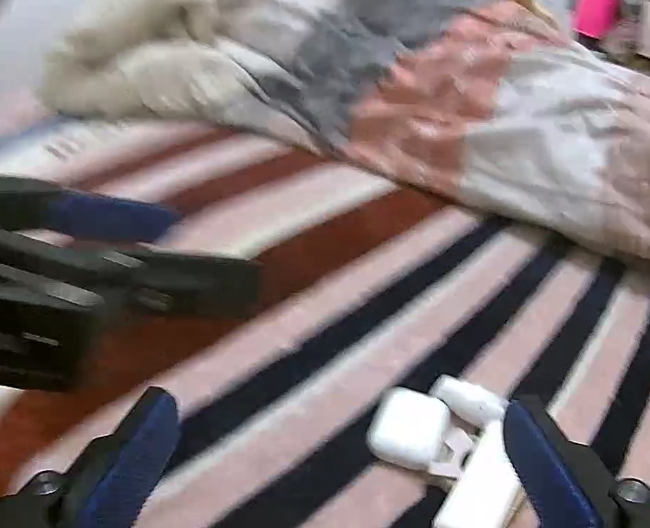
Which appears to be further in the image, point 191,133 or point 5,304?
point 191,133

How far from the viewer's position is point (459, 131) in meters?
0.461

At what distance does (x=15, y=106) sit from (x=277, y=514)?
991mm

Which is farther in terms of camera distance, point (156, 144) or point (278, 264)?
point (156, 144)

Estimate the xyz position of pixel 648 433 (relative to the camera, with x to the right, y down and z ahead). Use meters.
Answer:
(0.243, 0.126, 0.247)

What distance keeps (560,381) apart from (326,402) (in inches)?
7.04

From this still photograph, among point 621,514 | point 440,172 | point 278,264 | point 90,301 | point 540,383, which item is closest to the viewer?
point 621,514

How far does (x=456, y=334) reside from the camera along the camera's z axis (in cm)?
33.0

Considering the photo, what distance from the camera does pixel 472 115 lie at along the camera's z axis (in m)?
0.467

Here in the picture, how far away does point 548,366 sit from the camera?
30.3 centimetres

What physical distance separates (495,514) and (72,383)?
0.668ft

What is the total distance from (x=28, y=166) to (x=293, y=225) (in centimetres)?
42.8

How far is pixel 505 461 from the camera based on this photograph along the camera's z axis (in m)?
0.215

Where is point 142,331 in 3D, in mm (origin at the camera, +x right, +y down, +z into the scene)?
(-139, 51, 313)

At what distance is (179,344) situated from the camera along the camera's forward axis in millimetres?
306

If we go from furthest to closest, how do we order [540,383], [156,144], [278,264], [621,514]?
[156,144], [278,264], [540,383], [621,514]

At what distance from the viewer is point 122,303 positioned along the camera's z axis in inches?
4.47

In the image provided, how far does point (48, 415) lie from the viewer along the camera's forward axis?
24.8cm

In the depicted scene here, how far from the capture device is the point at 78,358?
88 mm

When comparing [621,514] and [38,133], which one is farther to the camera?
[38,133]

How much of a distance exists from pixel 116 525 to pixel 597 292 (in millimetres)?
436

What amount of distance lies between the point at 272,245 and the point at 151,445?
1.034 feet

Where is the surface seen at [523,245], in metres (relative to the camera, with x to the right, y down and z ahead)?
(0.208, -0.020, 0.430)
